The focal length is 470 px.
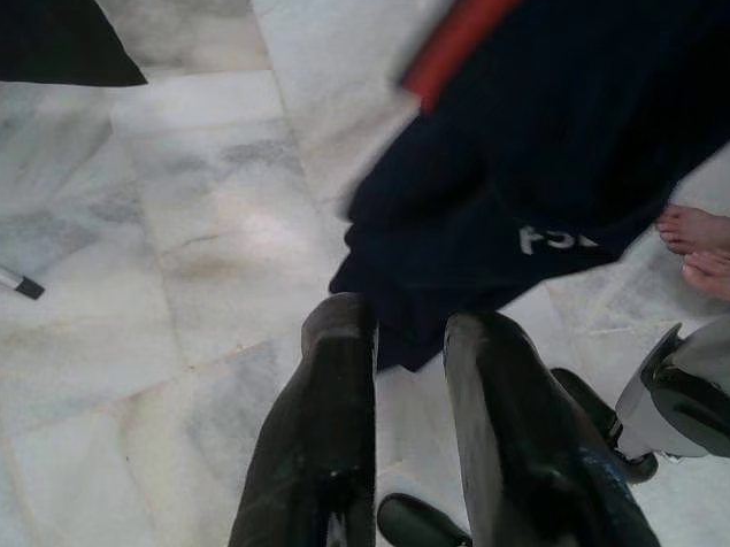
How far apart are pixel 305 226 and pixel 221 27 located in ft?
1.560

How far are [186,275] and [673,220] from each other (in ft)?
2.784

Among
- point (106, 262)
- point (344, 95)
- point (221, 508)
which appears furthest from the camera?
point (344, 95)

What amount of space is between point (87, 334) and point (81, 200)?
0.242 meters

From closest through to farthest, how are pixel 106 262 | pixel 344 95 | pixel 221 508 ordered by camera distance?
pixel 221 508 < pixel 106 262 < pixel 344 95

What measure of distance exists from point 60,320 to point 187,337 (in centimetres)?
20.5

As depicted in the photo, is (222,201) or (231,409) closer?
(231,409)

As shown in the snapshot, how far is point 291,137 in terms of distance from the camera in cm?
86.2

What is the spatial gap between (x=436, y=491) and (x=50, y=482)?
554 mm

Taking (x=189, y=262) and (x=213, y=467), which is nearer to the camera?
(x=213, y=467)

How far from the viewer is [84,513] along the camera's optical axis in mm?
659

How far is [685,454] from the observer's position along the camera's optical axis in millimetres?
429

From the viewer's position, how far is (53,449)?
26.89 inches

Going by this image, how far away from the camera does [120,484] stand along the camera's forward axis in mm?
671

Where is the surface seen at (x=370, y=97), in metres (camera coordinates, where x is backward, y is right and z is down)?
(-0.896, 0.012, -0.340)

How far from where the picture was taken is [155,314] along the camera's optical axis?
2.456ft

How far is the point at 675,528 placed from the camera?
26.20 inches

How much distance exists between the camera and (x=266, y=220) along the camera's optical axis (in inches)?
31.83

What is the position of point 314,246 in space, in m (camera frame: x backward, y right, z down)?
(-0.795, -0.085, -0.046)

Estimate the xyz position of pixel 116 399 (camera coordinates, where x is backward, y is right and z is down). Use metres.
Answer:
(-0.707, -0.374, 0.190)

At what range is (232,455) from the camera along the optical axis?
0.687 metres

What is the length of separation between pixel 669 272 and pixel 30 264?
107.9 centimetres

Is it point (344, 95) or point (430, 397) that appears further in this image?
point (344, 95)
